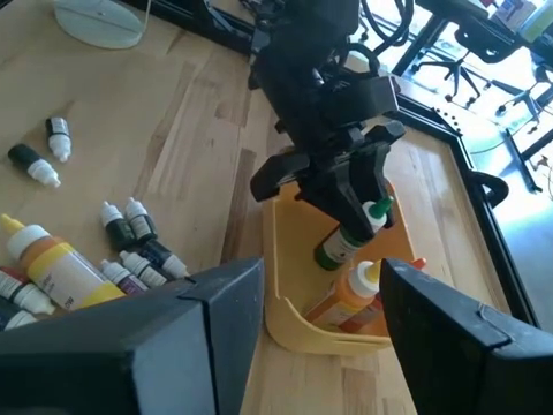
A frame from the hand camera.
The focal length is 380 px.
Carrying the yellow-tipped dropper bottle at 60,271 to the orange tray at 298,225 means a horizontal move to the right in the frame.
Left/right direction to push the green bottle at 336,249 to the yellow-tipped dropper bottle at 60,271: left.
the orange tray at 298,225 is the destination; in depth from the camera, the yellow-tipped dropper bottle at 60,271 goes farther
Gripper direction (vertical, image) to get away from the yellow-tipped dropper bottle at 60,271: up.
